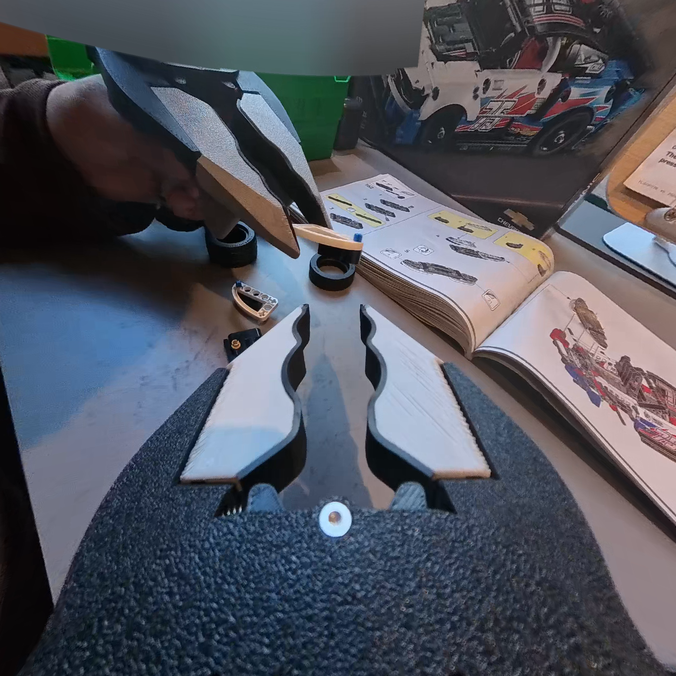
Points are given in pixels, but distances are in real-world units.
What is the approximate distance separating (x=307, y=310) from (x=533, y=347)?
0.600 feet

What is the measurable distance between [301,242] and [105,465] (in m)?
0.24

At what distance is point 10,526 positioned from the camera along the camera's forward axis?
154 mm

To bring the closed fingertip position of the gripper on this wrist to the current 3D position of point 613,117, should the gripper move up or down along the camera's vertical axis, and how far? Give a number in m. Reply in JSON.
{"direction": "up", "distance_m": 0.191}

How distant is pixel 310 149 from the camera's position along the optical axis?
0.40 metres

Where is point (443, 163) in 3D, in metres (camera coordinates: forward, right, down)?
(0.407, 0.151, -0.250)

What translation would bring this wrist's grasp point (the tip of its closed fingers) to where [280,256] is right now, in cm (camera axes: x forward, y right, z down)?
(12.5, -5.6, -6.6)

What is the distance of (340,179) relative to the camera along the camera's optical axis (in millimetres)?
397

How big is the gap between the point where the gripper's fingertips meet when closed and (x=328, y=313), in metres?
0.09

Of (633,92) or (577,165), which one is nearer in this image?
(633,92)

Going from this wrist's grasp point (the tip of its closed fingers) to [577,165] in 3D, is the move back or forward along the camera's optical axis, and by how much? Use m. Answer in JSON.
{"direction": "forward", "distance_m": 0.144}

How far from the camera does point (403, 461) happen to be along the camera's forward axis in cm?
6.6

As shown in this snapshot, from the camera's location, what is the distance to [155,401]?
0.574ft

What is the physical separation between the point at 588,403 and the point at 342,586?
234 mm

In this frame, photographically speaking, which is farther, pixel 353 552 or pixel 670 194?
pixel 670 194

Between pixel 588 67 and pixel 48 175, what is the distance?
46.2 centimetres

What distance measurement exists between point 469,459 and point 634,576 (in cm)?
19.2

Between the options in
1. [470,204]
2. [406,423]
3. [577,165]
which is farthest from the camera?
[470,204]

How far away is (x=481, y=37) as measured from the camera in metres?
0.32

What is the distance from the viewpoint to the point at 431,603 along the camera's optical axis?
42 mm

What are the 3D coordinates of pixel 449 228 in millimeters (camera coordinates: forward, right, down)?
(326, 128, -126)

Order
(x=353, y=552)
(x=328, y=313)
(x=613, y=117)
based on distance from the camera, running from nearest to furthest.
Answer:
(x=353, y=552), (x=328, y=313), (x=613, y=117)

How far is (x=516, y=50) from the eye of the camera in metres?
0.30

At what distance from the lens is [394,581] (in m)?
0.04

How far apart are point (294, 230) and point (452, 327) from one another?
14.8cm

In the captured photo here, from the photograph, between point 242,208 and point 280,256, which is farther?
point 280,256

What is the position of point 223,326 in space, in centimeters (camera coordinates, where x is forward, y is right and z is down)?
(21.7, -8.7, -0.9)
